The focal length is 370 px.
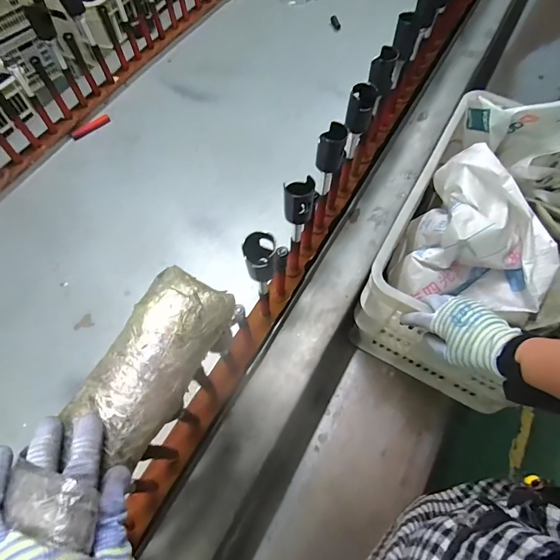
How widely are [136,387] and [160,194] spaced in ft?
2.08

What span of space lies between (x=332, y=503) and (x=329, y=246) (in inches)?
19.87

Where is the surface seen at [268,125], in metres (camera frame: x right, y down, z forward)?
(-0.029, -0.393, 0.949)

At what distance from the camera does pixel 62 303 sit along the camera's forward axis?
71.1 centimetres

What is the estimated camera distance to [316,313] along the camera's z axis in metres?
0.70

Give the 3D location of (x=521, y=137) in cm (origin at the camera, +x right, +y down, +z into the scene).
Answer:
(52.5, -31.0, 80.9)

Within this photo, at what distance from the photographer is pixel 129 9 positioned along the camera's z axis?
3.264ft

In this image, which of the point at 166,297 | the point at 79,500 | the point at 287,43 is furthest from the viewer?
the point at 287,43

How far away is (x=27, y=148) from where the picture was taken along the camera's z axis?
0.87 metres

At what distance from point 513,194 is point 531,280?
14.2 centimetres

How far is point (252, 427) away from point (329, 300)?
26.6 centimetres

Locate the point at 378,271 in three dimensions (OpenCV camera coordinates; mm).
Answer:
(160, -13, 604)

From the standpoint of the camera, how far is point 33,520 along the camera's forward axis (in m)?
0.22

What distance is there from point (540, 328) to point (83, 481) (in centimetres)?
66.9

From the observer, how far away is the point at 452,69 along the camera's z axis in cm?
112.7

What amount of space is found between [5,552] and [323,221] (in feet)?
2.10

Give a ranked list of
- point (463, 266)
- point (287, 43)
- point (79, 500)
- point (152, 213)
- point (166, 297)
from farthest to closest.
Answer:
point (287, 43) > point (152, 213) > point (463, 266) > point (166, 297) > point (79, 500)

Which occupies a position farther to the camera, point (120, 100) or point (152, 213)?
point (120, 100)

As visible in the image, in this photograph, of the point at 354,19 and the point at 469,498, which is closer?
the point at 469,498

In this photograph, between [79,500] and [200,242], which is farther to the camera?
[200,242]

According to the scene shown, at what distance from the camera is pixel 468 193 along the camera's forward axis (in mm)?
613

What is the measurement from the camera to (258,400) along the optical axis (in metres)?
0.63

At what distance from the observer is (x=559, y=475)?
1.45 meters
